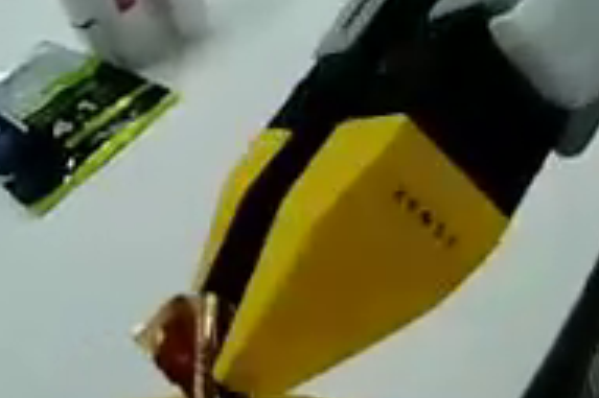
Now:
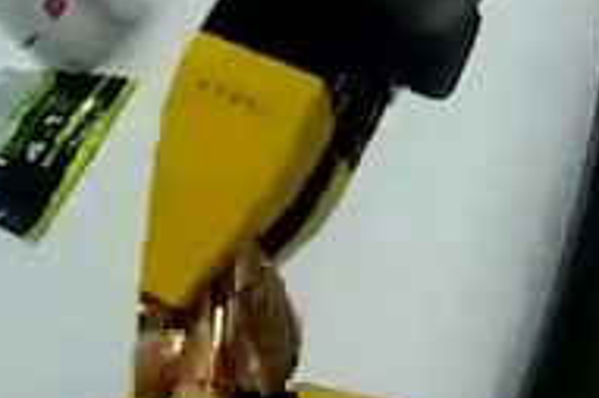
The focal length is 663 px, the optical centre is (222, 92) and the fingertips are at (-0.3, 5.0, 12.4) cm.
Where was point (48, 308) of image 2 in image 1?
[35, 283]
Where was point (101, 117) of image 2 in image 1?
[135, 119]
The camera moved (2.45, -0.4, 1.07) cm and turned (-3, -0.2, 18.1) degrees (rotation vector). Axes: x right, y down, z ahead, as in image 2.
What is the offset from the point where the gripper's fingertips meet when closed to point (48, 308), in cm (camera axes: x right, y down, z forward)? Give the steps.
In image 1: (35, 283)
Lens distortion: too large to triangulate
Depth by eye ≈ 30.5 cm
Right of the camera ≈ -8.5 cm
Down from the camera ≈ 10.6 cm
Offset = (right, down, depth) - fingertips = (-8.5, 10.6, 30.5) - (-0.3, 5.0, 12.4) = (-8.2, 5.6, 18.1) cm
Between the fingers? no
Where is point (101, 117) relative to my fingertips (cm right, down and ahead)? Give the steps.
In image 1: (135, 119)
Lens distortion: small
Corrected for the turn = (135, 119) rotated by (3, 0.2, -18.1) degrees = (145, 110)
Shift in x = 145 - 101 = 44 px
Pixels from centre = 145 - 222 = -77 px
Depth = (focal length × move right - pixels from centre × move ahead) / shift = (663 × 2.45 - (-77) × 1.07) / 44 = (1624.35 - (-82.39)) / 44 = 1706.74 / 44 = 38.8 cm
Right of the camera = (x - centre x) × depth / focal length = (101 - 222) × 38.8 / 663 = -7.1 cm
Down from the camera = (y - centre y) × depth / focal length = (117 - 92) × 38.8 / 663 = 1.5 cm
Offset = (right, down, depth) - fingertips = (-7.1, 1.5, 38.8) - (-0.3, 5.0, 12.4) = (-6.8, -3.5, 26.4) cm
Between the fingers? no
